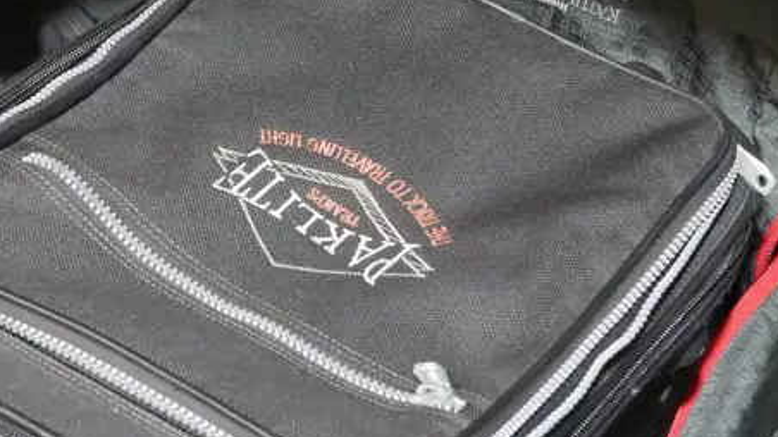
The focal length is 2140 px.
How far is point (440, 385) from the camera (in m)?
0.962
